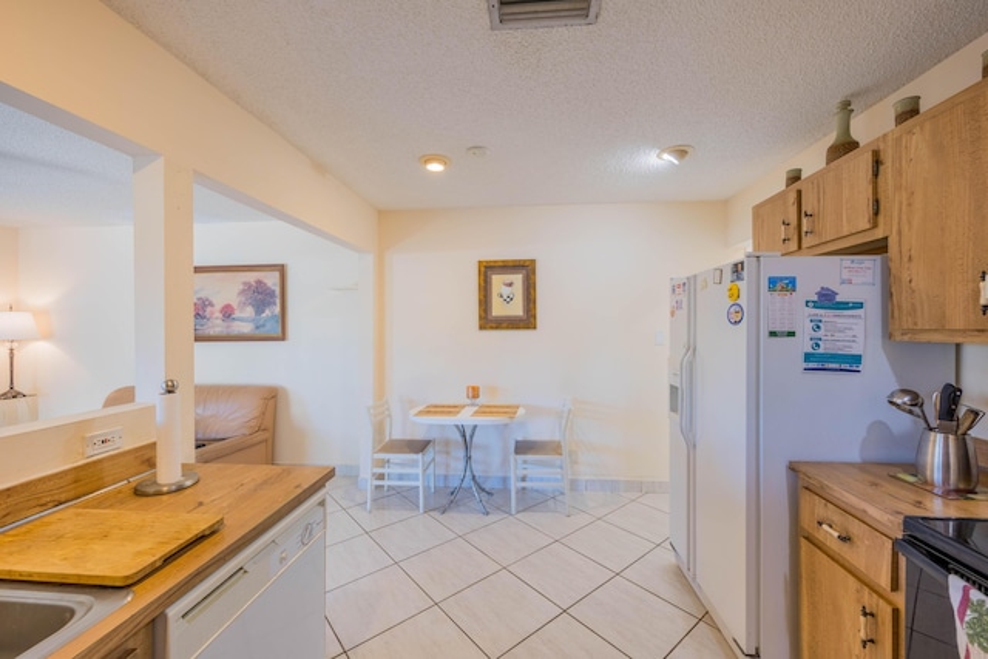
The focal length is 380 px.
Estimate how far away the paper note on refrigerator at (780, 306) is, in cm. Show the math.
Edges: (782, 275), (782, 338)
Physical span: about 24.4 cm
Span in pixels = 338 - 275 = 63 px
Distance = focal length * physical span / span in pixels = 380 * 24.4 / 63 = 147.2 cm
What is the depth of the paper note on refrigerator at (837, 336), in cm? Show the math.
Edges: (834, 300), (834, 372)
Physical span: about 27.4 cm
Span in pixels = 372 - 300 = 72 px
Distance = focal length * physical span / span in pixels = 380 * 27.4 / 72 = 144.6 cm
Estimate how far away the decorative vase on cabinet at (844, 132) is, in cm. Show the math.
Edges: (845, 99), (831, 163)
Physical span: about 29.7 cm
Span in pixels = sqrt((845 - 831)^2 + (163 - 99)^2) = 66 px
Distance = focal length * physical span / span in pixels = 380 * 29.7 / 66 = 171.0 cm
